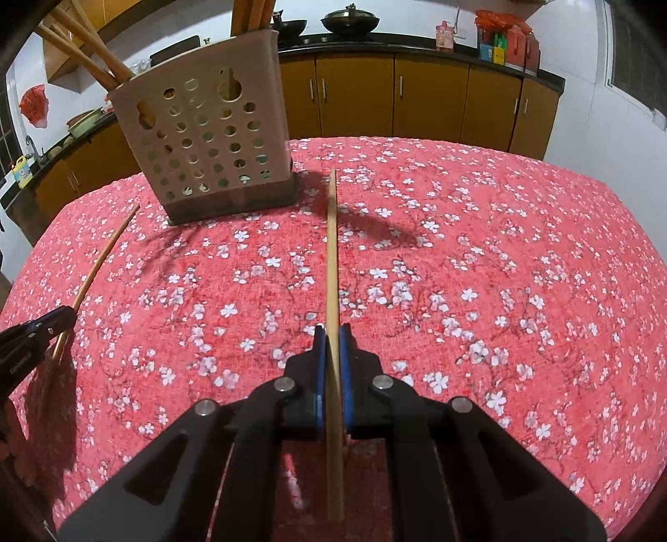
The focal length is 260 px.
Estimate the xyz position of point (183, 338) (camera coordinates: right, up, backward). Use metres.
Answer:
(-0.090, -0.040, -0.132)

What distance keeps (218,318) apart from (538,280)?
0.22 m

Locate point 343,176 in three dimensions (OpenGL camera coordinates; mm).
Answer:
(11, 92, -235)

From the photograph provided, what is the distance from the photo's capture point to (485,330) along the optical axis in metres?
0.12

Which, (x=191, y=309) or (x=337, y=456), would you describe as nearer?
(x=337, y=456)

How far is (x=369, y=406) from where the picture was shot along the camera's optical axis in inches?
2.82

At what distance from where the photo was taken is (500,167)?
0.839 ft

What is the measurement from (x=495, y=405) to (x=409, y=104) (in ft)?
4.52

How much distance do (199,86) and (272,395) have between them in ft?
0.59

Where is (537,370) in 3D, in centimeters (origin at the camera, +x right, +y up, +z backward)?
(11.7, -5.6, -10.4)

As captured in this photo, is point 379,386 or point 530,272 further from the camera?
point 530,272

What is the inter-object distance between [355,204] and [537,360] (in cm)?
17.5

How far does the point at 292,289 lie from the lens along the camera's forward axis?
15.2cm

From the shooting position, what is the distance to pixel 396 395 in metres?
0.07

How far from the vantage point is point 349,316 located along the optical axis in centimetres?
13.9

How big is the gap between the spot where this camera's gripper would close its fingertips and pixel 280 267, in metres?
0.06

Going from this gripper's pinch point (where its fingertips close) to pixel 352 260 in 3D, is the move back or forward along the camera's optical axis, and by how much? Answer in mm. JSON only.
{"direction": "forward", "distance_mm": 35}

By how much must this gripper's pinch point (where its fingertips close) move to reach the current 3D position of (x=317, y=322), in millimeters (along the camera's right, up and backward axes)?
(-9, 9, -8)

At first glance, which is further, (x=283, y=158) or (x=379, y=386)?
(x=283, y=158)

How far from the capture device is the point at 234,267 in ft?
0.55

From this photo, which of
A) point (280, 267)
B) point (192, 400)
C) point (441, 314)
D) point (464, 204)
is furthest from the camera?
point (464, 204)

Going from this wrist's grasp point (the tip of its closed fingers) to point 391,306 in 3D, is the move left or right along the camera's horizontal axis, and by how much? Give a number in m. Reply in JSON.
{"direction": "right", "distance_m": 0.032}

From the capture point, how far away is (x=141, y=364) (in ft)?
0.39

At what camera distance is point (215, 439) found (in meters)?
0.05

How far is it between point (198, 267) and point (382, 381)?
0.15 metres

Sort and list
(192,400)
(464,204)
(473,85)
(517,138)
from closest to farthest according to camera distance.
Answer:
1. (192,400)
2. (464,204)
3. (473,85)
4. (517,138)

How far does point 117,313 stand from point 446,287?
0.24 meters
